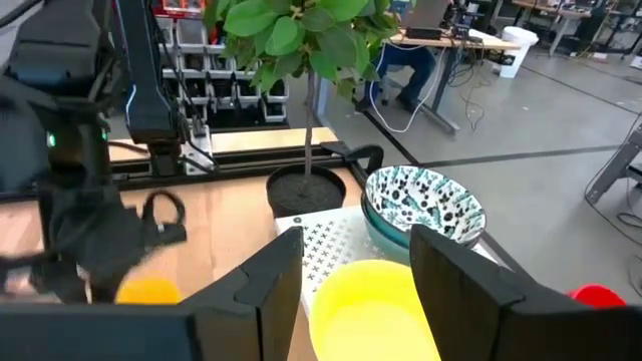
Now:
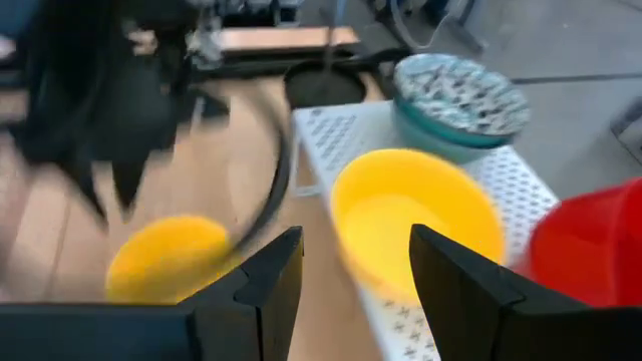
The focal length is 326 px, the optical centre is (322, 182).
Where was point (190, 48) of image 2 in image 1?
[180, 156]
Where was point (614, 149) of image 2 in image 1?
[593, 218]
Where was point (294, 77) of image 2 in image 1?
[277, 181]
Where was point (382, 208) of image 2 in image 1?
[360, 317]
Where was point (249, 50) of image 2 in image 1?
[237, 153]
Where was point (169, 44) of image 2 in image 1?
[160, 153]
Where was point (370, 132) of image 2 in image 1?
[347, 238]
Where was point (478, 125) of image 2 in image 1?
[445, 228]
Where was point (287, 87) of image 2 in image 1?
[270, 192]
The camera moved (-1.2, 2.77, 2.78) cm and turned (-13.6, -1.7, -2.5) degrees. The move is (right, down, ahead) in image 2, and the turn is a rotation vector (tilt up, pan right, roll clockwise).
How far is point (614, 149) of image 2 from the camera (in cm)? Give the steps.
Same point in image 1: (593, 218)
Lens distortion: small
With the camera's turn undone = (593, 218) rotated by (13.6, 1.7, 2.5) degrees = (609, 153)
Shift in x = 609 - 614 = -5 px, too small to triangulate
Estimated depth ≈ 198.8 cm
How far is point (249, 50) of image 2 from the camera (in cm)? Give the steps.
Same point in image 1: (237, 153)
Lens distortion: small
With the camera's turn undone = (237, 153) rotated by (13.6, 1.7, 2.5) degrees = (246, 69)
Shift in y = 69 - 50 = 19 px
Pixels from centre = 69 - 182 = -113 px
Depth = (focal length · move down - pixels from centre · move ahead) / shift = (326 · 2.77 - (-113) · 2.78) / 19 = (903.02 - (-314.14)) / 19 = 1217.16 / 19 = 64.1 cm
